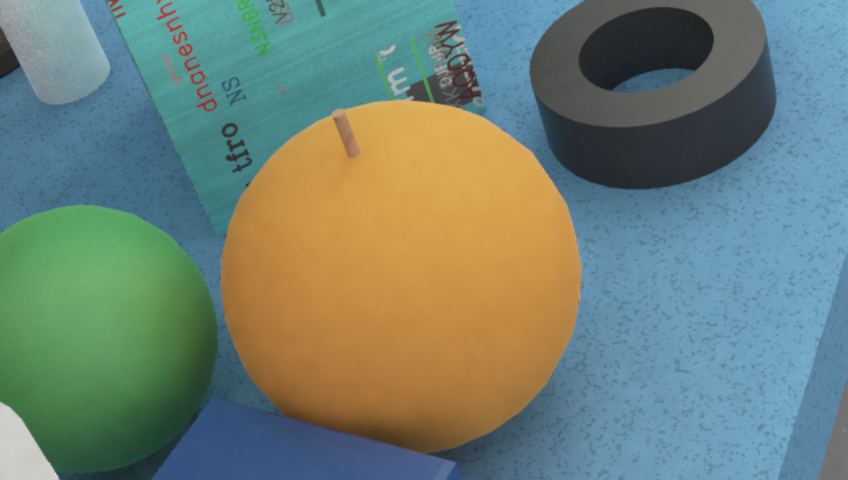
i need the depth for the point at <272, 312>
In cm, please. Round it. Answer: The point at <272, 312> lies at roughly 34 cm from the camera.
i need the depth for the ball @ <101, 335>
In cm, please. Round it. Answer: The ball @ <101, 335> lies at roughly 36 cm from the camera.
i need the depth for the point at <419, 218>
In cm, please. Round it. Answer: The point at <419, 218> lies at roughly 33 cm from the camera.
i need the depth for the point at <492, 271>
In cm, please. Round it. Answer: The point at <492, 271> lies at roughly 33 cm from the camera.
i need the depth for the point at <89, 365>
In cm, please. Round it. Answer: The point at <89, 365> lies at roughly 36 cm from the camera.
